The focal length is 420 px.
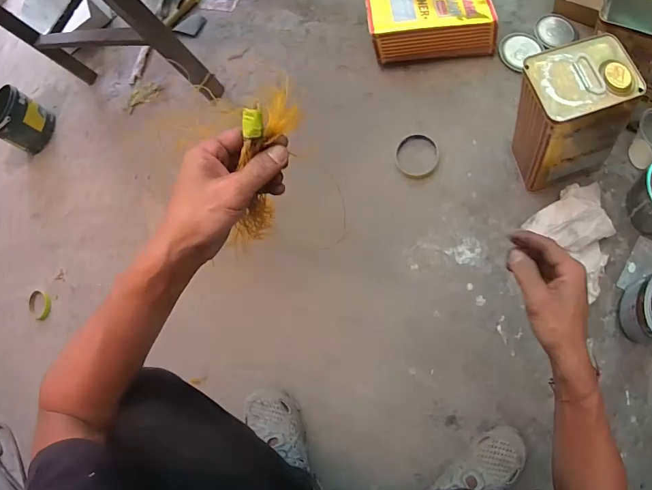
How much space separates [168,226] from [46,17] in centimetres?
135.1

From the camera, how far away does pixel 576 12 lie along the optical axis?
0.629 m

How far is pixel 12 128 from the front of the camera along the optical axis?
3.275ft

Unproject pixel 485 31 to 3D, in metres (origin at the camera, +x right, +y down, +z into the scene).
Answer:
(0.312, -0.380, 0.668)

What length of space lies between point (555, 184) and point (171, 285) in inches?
25.97

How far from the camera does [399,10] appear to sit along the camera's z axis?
0.692 m

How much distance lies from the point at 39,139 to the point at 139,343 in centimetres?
113.0

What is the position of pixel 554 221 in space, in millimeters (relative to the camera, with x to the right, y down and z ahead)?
(358, -24, 581)

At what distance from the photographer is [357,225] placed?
744mm

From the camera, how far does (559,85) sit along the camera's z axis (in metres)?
0.450

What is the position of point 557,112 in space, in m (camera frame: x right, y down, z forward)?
(0.292, -0.150, 0.442)

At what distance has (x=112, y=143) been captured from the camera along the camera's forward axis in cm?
100.1

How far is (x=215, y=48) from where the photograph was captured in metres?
0.948

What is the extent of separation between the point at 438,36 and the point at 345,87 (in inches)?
8.65

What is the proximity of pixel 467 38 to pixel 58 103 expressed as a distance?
127.1 cm

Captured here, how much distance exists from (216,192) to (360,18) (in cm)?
73.7

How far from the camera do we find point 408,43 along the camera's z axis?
707mm

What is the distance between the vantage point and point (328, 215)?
763 millimetres
